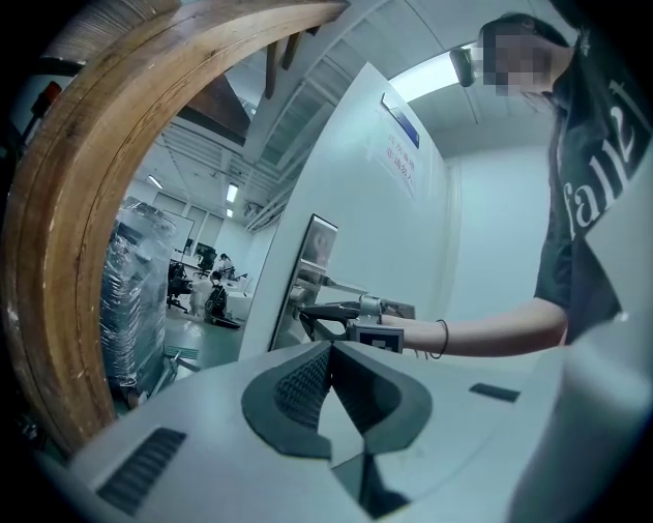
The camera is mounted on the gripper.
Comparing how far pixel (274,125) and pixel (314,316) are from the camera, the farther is pixel (274,125).
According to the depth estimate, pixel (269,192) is 322.6 centimeters from the camera.
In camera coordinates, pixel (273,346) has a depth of 28.8 centimeters.
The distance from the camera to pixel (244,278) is 411.5 centimeters.
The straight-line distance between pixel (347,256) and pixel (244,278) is 444.1 centimeters.
